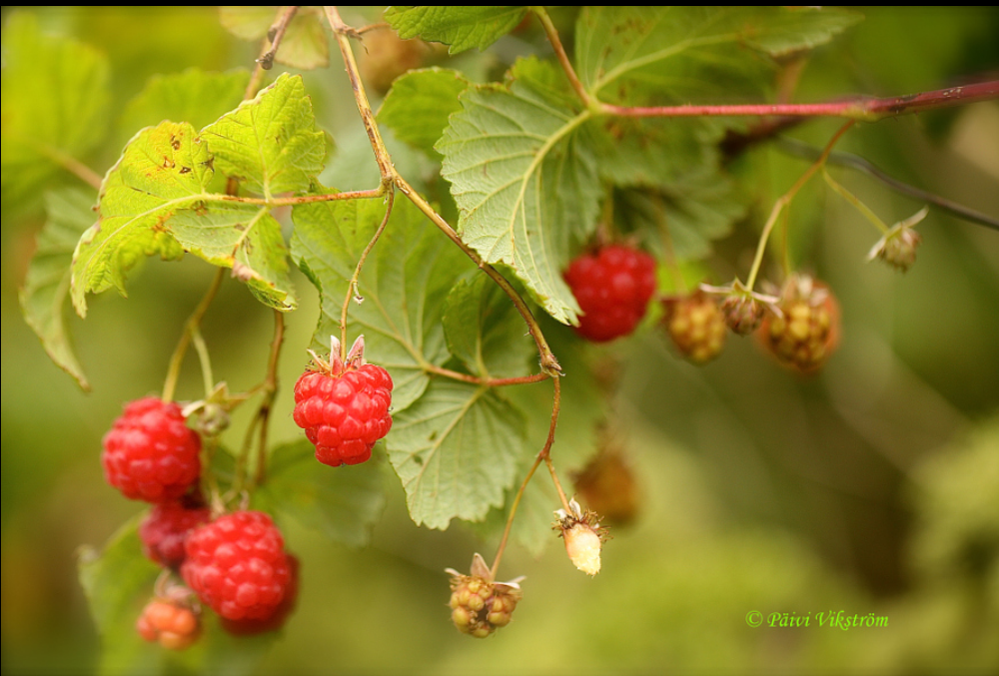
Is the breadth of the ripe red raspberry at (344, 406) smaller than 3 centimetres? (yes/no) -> yes
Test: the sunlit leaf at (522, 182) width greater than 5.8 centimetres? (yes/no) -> no
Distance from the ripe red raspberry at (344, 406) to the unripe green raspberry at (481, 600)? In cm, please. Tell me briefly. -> Approximately 3.8 centimetres.
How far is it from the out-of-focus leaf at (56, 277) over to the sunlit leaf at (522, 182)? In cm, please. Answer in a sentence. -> That's roughly 10.2 centimetres.
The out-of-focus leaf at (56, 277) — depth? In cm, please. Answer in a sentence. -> It's about 18.6 centimetres away.
